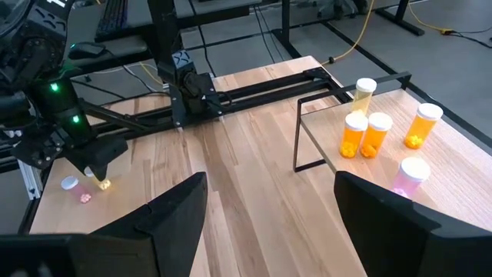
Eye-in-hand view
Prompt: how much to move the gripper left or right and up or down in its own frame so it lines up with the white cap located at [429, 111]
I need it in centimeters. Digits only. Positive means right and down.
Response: (21.0, 2.1)

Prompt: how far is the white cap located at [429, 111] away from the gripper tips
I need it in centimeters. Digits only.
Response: 29.4

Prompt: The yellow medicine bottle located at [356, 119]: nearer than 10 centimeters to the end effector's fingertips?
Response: no

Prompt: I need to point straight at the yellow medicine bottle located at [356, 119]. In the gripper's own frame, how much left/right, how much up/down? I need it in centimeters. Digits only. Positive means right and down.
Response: (11.7, 3.0)

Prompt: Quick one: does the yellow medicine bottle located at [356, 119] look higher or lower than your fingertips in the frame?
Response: higher

